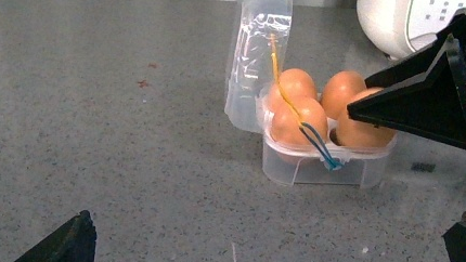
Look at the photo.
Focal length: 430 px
Direction to move the gripper sideways, toward the egg at pixel 342,87: right.
In the camera's frame, moving the egg at pixel 342,87 to where the box at pixel 268,4 is takes 67 millimeters left, 40 millimeters up and 85 millimeters back.
